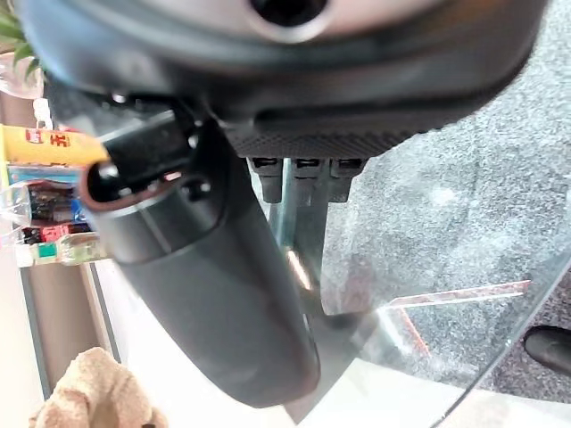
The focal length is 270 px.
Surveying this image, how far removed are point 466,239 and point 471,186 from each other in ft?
0.329

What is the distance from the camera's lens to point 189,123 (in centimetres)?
6.2

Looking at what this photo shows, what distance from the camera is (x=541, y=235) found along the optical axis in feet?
1.497

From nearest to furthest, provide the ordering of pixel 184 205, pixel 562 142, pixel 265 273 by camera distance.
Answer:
pixel 184 205 < pixel 265 273 < pixel 562 142

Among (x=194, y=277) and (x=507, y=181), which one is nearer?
(x=194, y=277)

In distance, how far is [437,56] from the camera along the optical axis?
0.148 feet

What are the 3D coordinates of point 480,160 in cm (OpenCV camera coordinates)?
(36.5, -11.6, 49.7)

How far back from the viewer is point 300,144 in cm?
7.9

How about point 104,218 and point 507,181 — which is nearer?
point 104,218

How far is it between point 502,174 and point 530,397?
1.370 ft

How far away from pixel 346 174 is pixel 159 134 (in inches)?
3.73

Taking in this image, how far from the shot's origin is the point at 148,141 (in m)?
0.061

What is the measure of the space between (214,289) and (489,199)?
22.71 inches

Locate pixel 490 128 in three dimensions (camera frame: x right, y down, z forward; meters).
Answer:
(0.375, -0.170, 0.485)

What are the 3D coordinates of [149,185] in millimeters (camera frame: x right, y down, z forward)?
(-32, -9, 64)

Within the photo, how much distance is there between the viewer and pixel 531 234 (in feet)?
1.518

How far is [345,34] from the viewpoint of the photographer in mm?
41

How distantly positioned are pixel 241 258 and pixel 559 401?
70.6 centimetres

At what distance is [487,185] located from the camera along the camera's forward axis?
19.41 inches

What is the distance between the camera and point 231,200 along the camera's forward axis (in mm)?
71

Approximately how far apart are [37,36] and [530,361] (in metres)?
0.712

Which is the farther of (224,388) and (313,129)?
(224,388)

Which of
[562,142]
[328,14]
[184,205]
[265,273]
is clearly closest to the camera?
[328,14]
